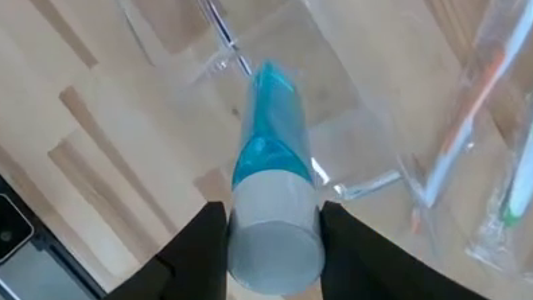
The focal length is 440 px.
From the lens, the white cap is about 9.1 centimetres away.
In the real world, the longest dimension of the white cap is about 2.7 centimetres.
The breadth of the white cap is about 1.8 centimetres.
